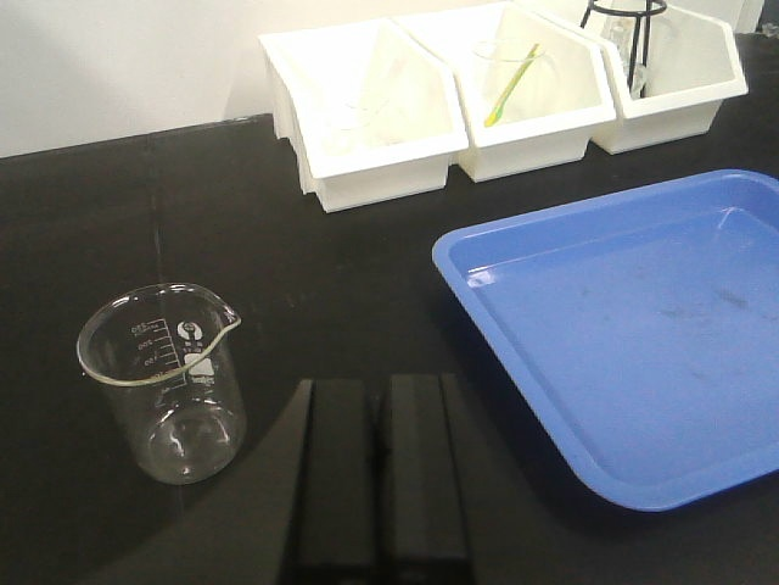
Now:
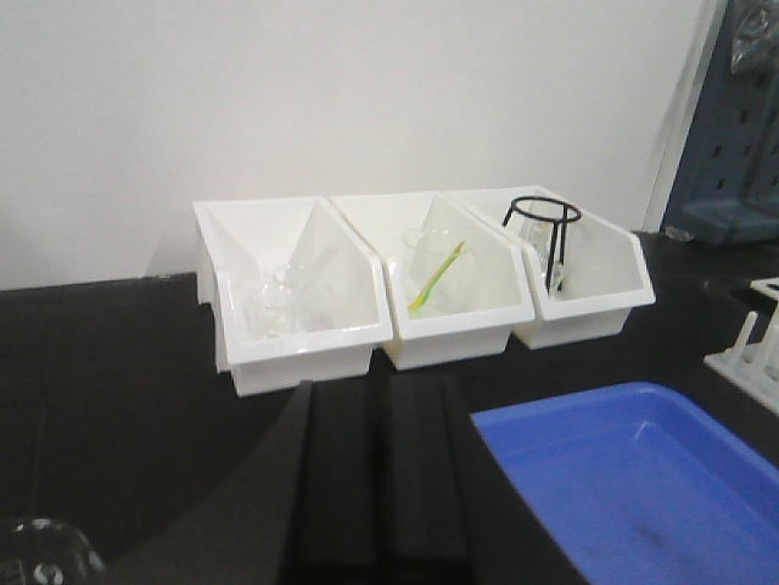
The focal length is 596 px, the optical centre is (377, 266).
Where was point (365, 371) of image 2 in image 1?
[442, 185]
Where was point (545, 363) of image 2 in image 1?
[627, 165]
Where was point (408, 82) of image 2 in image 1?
out of view
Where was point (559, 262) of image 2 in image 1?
[642, 64]
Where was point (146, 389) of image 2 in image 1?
[242, 212]
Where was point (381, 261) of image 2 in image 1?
[452, 70]
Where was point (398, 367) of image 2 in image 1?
[475, 179]
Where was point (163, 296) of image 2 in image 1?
[244, 135]
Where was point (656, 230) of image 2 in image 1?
[752, 31]
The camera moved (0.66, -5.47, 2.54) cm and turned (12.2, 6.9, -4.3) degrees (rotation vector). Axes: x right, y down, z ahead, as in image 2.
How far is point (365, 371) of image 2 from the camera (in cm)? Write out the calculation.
In image 1: (442, 185)
Lens distortion: small
Corrected for the turn = (442, 185) rotated by (-12.2, -6.9, 4.3) degrees = (371, 315)
Parallax in y = 315 - 371 = -56 px
Pixels from centre = 315 - 266 = 49 px
Depth = (focal length · move down - pixels from centre · move ahead) / parallax = (596 · (-5.47) - 49 · 2.54) / (-56) = (-3260.12 - 124.46) / (-56) = -3384.58 / (-56) = 60.4 cm
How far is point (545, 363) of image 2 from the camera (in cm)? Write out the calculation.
In image 1: (627, 165)
Lens distortion: small
Corrected for the turn = (627, 165) rotated by (-12.2, -6.9, 4.3) degrees = (546, 310)
Parallax in y = 310 - 363 = -53 px
Pixels from centre = 310 - 266 = 44 px
Depth = (focal length · move down - pixels from centre · move ahead) / parallax = (596 · (-5.47) - 44 · 2.54) / (-53) = (-3260.12 - 111.76) / (-53) = -3371.88 / (-53) = 63.6 cm
